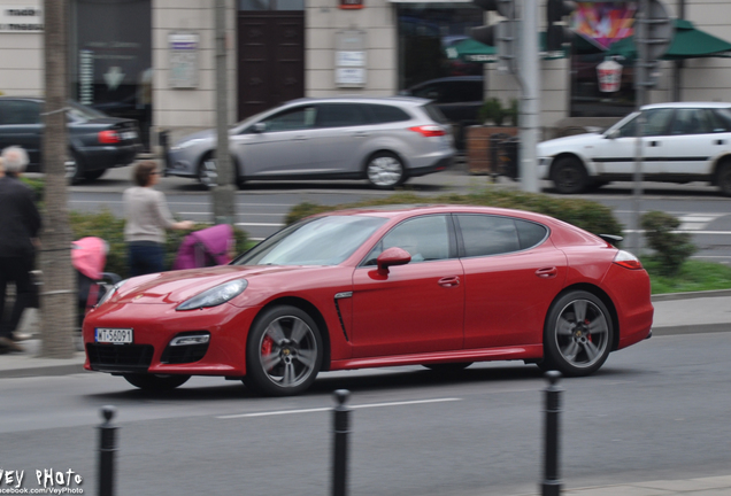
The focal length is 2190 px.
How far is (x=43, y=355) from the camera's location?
19.0 m

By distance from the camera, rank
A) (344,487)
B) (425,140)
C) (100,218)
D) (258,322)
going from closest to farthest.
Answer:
(344,487) → (258,322) → (100,218) → (425,140)

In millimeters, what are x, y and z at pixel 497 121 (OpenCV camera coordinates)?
(3057, -2950, 50906)

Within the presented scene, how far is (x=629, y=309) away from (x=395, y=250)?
115 inches

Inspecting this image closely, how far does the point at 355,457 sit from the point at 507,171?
94.4 ft

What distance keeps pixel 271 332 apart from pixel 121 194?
27534 millimetres

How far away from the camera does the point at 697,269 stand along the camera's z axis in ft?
92.9

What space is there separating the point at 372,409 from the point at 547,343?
2544mm

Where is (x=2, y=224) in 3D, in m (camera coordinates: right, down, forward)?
(-3.14, -0.20, 19.00)

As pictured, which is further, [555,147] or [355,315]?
[555,147]

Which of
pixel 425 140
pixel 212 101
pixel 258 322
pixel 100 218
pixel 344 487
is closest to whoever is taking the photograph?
pixel 344 487

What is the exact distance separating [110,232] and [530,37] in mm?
7963

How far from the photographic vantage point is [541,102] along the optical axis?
180 feet

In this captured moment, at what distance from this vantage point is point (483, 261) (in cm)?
1658

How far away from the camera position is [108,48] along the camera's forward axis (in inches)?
2255

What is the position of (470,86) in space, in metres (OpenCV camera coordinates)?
(2.65, -4.06, 55.16)

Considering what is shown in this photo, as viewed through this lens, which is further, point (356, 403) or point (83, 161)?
point (83, 161)

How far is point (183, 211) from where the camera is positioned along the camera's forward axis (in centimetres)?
3659

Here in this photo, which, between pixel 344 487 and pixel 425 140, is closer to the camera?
pixel 344 487

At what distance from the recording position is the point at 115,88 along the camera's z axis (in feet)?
187

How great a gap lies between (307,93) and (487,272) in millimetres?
39585

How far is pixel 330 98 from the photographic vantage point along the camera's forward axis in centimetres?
4394

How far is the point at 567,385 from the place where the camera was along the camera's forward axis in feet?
54.9
